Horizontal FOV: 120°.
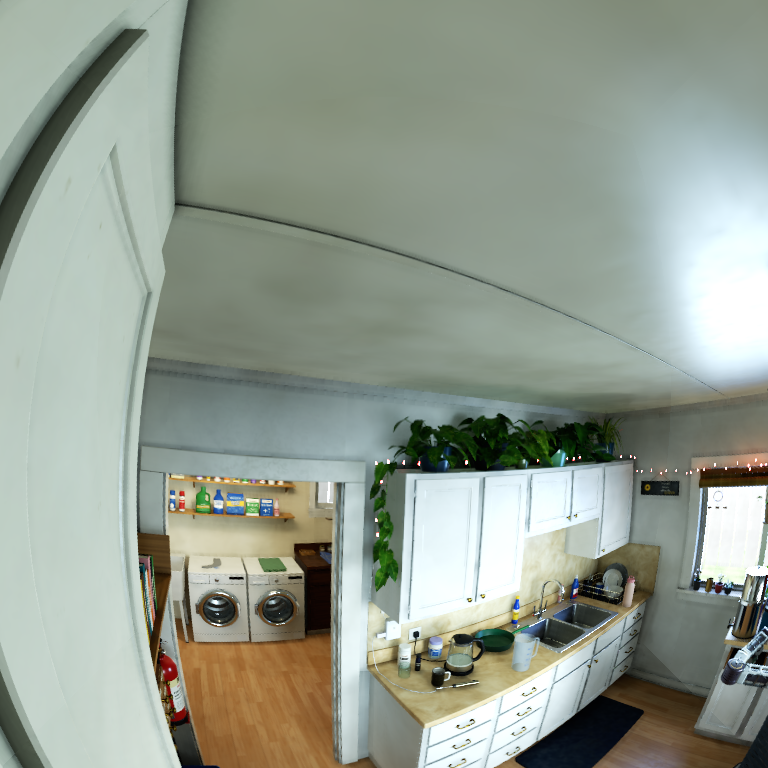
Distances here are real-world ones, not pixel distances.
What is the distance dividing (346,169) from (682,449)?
326.2cm

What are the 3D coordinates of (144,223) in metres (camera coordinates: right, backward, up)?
(-0.216, -0.258, 0.144)

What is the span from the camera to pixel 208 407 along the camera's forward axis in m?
1.571

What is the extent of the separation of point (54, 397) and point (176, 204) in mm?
410

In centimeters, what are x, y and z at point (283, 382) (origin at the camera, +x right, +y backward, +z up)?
(-49.2, -174.5, 0.7)

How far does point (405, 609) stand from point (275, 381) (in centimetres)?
128.4

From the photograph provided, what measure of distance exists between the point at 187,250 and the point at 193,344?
737 mm

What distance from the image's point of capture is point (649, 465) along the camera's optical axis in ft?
8.398

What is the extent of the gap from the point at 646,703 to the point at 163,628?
11.705ft

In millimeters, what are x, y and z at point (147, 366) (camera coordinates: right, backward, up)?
(-1093, -1445, 81)

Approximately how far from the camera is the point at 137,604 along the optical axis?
1.012 feet

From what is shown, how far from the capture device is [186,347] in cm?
126.4

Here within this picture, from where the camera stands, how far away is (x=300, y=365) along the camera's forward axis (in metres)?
1.526

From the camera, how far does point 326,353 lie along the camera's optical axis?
1.312 meters

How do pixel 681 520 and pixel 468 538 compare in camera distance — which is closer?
pixel 468 538

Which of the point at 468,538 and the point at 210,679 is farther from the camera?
the point at 210,679

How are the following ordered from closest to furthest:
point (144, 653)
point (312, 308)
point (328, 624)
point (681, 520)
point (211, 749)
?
point (144, 653), point (312, 308), point (211, 749), point (681, 520), point (328, 624)

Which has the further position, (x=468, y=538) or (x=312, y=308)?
(x=468, y=538)

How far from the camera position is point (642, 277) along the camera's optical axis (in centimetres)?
57.9

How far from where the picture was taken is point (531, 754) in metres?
1.426

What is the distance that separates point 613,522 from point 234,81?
3.309 meters

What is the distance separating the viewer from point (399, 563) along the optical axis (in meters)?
1.585

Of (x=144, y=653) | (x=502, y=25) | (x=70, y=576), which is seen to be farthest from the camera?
(x=144, y=653)
